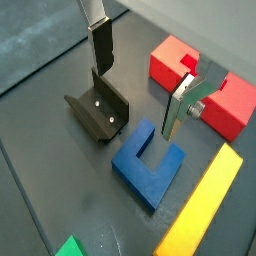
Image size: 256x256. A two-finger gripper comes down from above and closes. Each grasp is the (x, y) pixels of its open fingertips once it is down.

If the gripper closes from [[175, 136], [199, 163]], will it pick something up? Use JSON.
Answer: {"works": false, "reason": "misses"}

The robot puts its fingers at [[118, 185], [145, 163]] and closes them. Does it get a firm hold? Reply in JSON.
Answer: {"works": true}

